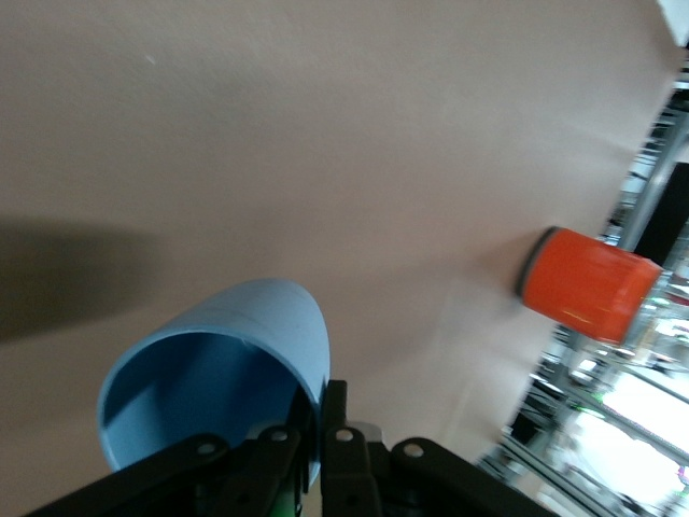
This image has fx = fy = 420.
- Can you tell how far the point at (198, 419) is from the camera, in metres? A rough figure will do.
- About 0.19 metres from the camera.
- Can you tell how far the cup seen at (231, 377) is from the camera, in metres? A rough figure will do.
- About 0.23 metres from the camera.
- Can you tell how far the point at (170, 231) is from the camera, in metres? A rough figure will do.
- About 0.28 metres from the camera.
